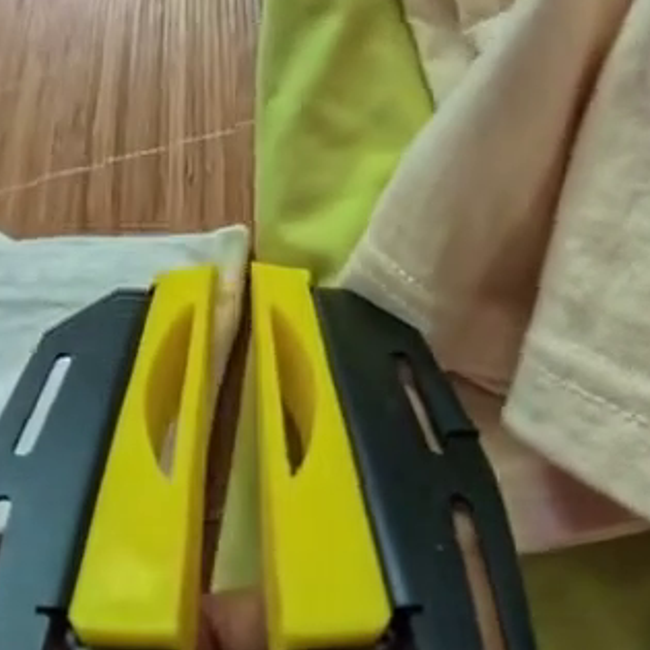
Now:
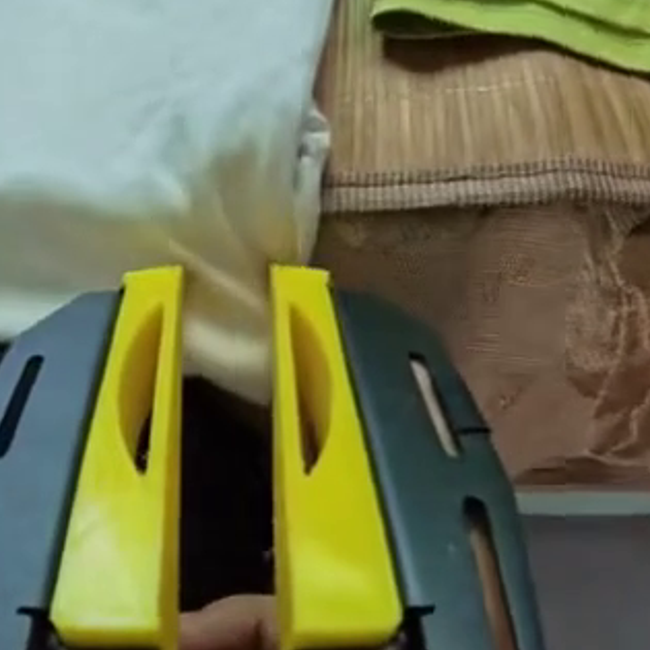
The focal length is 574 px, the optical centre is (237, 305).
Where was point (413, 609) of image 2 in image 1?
on the gripper
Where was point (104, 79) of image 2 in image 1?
out of view
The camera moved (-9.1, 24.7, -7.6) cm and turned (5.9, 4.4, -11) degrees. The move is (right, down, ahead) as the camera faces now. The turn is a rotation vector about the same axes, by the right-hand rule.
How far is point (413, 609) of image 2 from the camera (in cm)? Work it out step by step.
In image 1: it moves with the camera, so can't triangulate
Estimated depth ≈ 6.1 cm
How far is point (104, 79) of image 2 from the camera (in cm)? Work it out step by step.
In image 1: out of view, so can't triangulate
Estimated depth ≈ 19.6 cm
